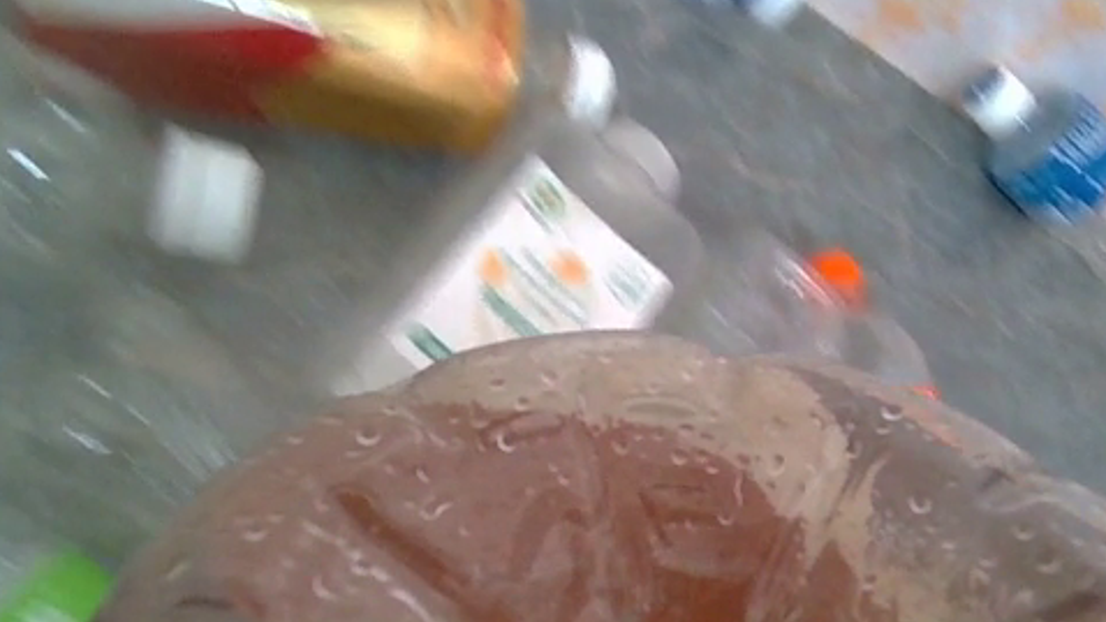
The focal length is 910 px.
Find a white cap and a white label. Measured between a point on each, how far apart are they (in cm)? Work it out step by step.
White cap: pixel (207, 195), depth ≈ 23.8 cm
White label: pixel (540, 269), depth ≈ 28.3 cm
Gap across the image ≈ 8.5 cm
Depth gap = 28.3 - 23.8 = 4.5 cm
Distance = sqrt(gap across the image^2 + depth gap^2) = sqrt(8.5^2 + 4.5^2) = 9.6 cm
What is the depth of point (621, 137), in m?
0.326
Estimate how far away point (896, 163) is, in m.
0.493
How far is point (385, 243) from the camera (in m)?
0.315
